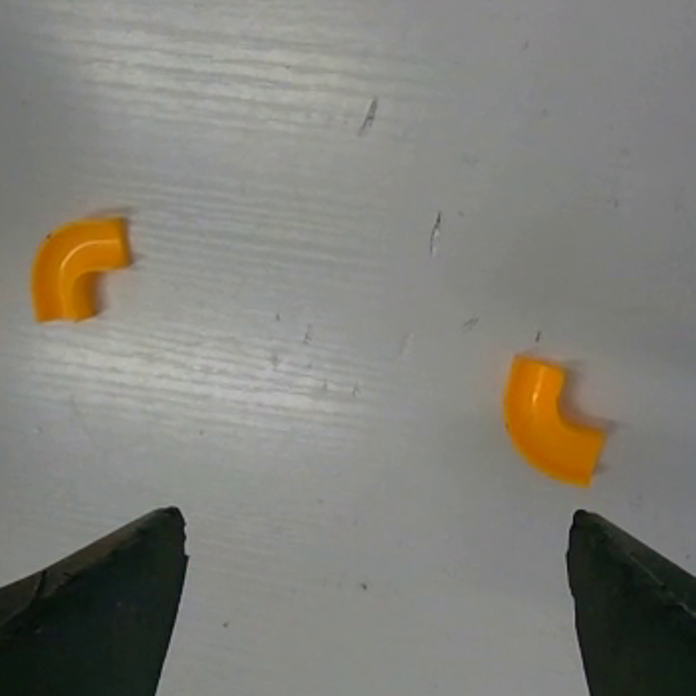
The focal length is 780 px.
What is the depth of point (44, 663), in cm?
9.2
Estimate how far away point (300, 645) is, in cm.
28.3
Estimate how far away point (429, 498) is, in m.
0.252
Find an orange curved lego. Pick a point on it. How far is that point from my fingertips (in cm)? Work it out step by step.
Where the fingertips would meet: at (373, 528), depth ≈ 14.9 cm
Orange curved lego: at (564, 447), depth ≈ 23.0 cm
Forward = object depth - fingertip depth = 23.0 - 14.9 = 8.1 cm
Right of the fingertips ≈ 5.4 cm
Down from the fingertips ≈ -1.4 cm
Straight-line distance = sqrt(forward^2 + right^2 + down^2) = sqrt(8.1^2 + 5.4^2 + (-1.4)^2) = 9.8 cm
